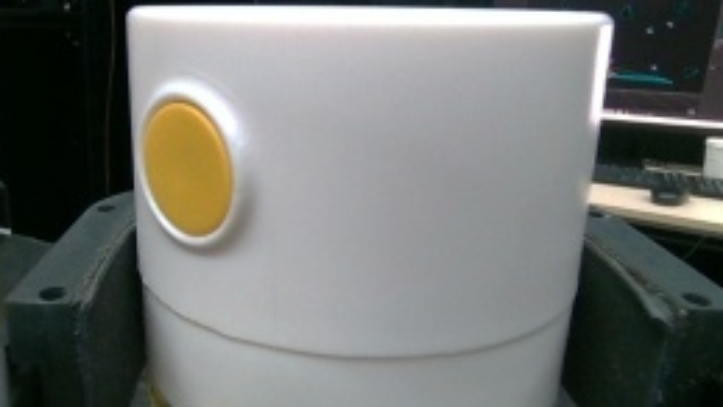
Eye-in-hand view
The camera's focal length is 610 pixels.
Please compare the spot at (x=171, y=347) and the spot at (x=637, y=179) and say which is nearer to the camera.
the spot at (x=171, y=347)
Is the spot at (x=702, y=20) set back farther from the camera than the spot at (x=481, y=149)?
yes
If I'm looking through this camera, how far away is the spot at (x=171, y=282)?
approx. 69 millimetres
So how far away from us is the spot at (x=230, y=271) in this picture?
approx. 64 millimetres
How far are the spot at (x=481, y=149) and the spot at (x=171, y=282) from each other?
approx. 38 millimetres
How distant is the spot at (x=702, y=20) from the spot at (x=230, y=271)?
approx. 1781 millimetres
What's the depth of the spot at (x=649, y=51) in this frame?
approx. 1613 millimetres
